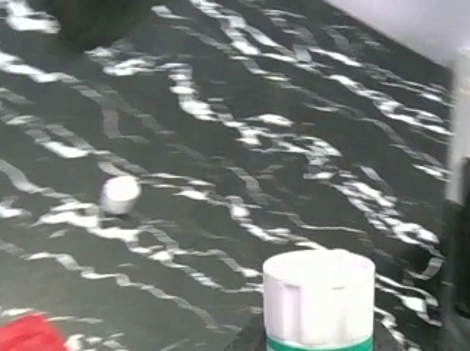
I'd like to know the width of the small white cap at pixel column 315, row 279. Roughly 19 mm.
